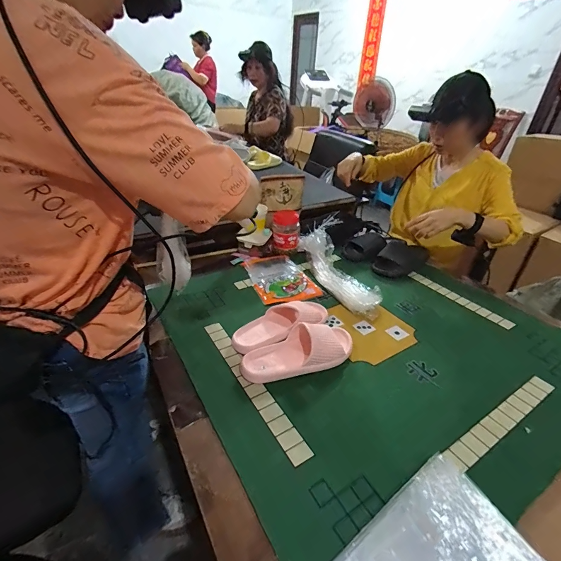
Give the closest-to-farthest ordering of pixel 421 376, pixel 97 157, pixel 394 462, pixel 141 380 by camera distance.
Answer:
pixel 97 157 < pixel 394 462 < pixel 141 380 < pixel 421 376

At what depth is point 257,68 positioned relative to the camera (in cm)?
194.2

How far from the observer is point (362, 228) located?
1.293m

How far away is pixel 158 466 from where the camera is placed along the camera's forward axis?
1052 mm

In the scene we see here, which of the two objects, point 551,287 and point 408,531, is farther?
point 551,287

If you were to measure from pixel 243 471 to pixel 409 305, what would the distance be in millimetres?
615

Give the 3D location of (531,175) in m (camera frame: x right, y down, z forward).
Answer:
(1.376, -0.573, 1.794)

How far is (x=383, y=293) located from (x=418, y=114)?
1.895ft

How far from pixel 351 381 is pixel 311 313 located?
18.0 cm

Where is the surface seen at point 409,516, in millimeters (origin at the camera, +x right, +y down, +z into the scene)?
(178, 326, 452)

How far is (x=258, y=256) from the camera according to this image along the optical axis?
1.113m

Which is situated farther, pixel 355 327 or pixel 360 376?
pixel 355 327

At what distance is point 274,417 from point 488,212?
0.968 meters

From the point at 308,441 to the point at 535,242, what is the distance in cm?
165.5

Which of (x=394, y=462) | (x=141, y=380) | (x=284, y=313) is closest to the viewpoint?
(x=394, y=462)

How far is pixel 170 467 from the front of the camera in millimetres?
1056

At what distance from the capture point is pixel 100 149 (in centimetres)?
39.2

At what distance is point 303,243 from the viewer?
1.123 metres

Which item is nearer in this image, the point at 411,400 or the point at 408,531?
the point at 408,531

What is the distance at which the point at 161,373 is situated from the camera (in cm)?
68.6

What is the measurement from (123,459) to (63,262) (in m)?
0.524

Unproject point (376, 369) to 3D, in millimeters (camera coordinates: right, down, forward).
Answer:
(208, 192, 707)

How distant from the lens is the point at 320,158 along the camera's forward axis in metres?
1.923
